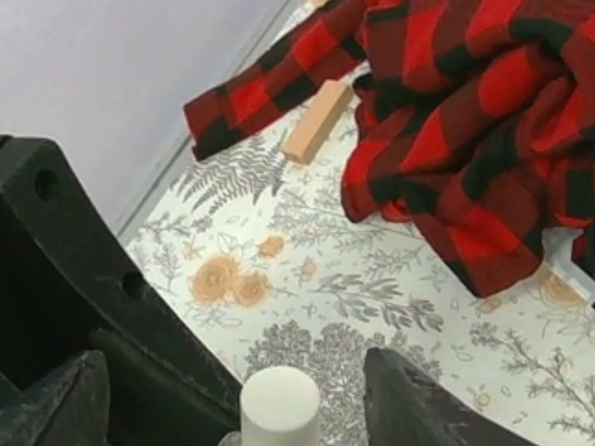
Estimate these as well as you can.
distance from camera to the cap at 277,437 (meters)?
0.148 meters.
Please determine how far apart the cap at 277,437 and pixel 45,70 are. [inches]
25.4 inches.
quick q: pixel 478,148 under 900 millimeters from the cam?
Yes.
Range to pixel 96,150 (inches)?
31.0 inches.
